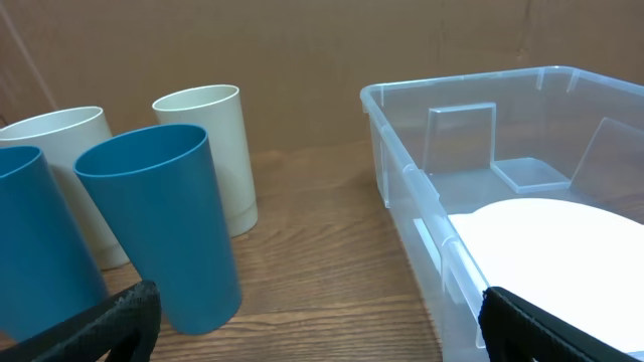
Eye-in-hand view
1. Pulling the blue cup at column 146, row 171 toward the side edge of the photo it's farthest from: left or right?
right
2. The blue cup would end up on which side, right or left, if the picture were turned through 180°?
right
